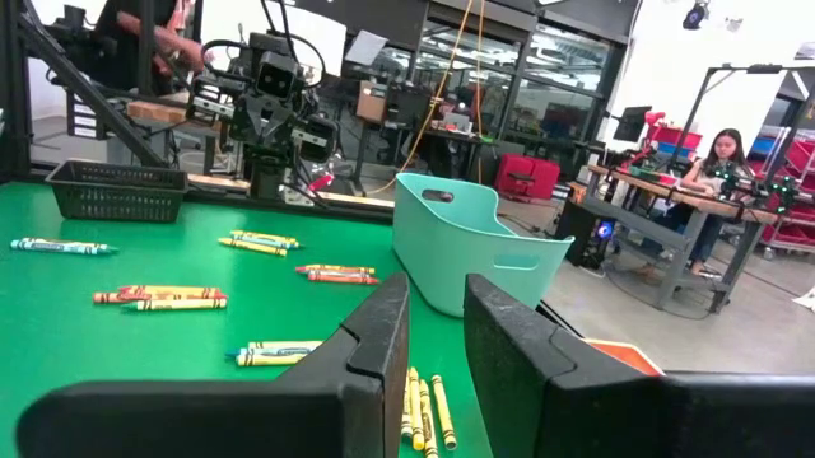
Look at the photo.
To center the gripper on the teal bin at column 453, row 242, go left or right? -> right
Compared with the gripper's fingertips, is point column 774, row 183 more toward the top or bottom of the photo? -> top
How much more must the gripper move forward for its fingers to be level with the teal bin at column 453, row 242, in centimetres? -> 33.1 centimetres
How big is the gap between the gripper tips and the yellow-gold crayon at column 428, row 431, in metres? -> 0.249 metres
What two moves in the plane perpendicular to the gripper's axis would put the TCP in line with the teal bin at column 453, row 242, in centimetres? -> right 4.5 centimetres; down 12.4 centimetres
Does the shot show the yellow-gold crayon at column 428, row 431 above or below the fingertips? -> below
